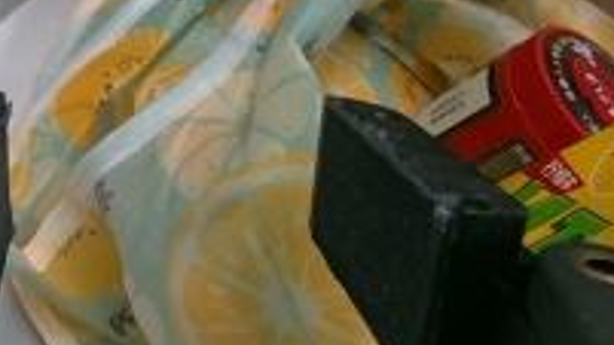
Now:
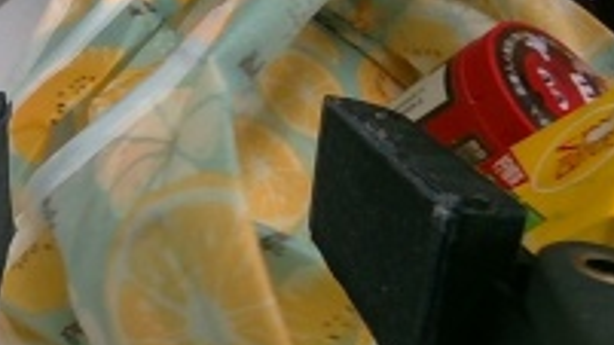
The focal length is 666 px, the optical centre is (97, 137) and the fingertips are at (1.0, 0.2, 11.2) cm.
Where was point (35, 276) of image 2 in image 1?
[80, 262]
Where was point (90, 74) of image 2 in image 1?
[136, 56]
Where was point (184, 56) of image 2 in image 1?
[237, 41]
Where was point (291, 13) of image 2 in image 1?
[348, 0]
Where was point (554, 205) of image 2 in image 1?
out of view
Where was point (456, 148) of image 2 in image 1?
[500, 151]
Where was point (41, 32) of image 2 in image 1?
[81, 12]
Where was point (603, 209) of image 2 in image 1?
out of view
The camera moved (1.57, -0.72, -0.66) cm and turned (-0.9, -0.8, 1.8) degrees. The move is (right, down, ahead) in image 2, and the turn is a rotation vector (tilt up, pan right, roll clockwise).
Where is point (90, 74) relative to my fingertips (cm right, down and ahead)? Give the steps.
In image 1: (136, 56)
Lens distortion: small
With the camera's turn undone = (136, 56) rotated by (0.9, 0.8, -1.8) degrees = (143, 44)
Shift in x = 143 - 90 = 53 px
Pixels from centre = 143 - 97 = 46 px
Depth = (focal length · move right - pixels from centre · move ahead) / shift = (666 · 1.57 - 46 · (-0.66)) / 53 = (1045.62 - (-30.36)) / 53 = 1075.98 / 53 = 20.3 cm
Right of the camera = (x - centre x) · depth / focal length = (90 - 97) · 20.3 / 666 = -0.2 cm
Down from the camera = (y - centre y) · depth / focal length = (74 - 137) · 20.3 / 666 = -1.9 cm
From the fingertips = (right, down, depth) - fingertips = (-0.2, -1.9, 20.3) - (1.0, 0.2, 11.2) = (-1.2, -2.1, 9.1) cm
Is that point where the fingertips would close? no
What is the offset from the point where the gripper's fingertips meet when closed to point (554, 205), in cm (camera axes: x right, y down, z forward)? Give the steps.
In image 1: out of view, so can't triangulate
Depth ≈ 17.1 cm
Right of the camera ≈ 11.9 cm
Down from the camera ≈ 1.8 cm
From the fingertips = (right, down, depth) - fingertips = (11.9, 1.8, 17.1) - (1.0, 0.2, 11.2) = (10.9, 1.6, 5.9) cm
Is that point where the fingertips would close? no
